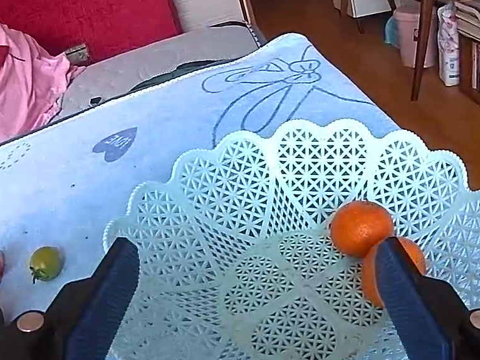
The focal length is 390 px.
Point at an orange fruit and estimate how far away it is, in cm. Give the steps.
Position in the image: (360, 224)
Opposite edges: (335, 245), (383, 207)
Apparent span = √((383 - 335)² + (245 - 207)²) = 61 px
Real span ≈ 3.6 cm
Depth = focal length × real span / apparent span = 390 × 3.6 / 61 = 23.0 cm
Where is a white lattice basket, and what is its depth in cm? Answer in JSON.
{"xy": [252, 325], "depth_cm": 20.2}
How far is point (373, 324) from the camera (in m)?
0.188
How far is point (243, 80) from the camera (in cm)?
48.6
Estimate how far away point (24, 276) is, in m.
0.290
